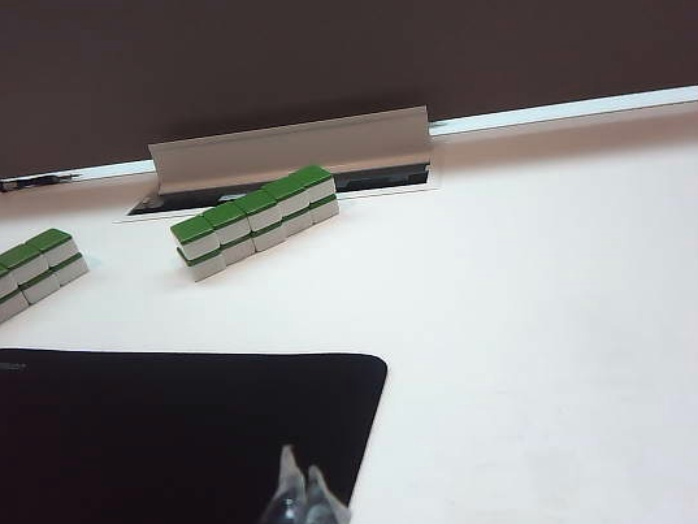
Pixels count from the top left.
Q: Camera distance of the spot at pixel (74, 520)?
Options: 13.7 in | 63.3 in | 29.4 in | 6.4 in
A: 13.7 in
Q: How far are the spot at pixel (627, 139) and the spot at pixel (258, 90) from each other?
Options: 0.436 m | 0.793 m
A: 0.436 m
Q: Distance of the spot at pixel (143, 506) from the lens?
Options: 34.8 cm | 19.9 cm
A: 34.8 cm
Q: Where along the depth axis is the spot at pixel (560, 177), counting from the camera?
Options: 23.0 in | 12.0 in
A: 23.0 in
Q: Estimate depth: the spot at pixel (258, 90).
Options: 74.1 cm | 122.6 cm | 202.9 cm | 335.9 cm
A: 74.1 cm
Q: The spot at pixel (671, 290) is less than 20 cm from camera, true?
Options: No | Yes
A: No
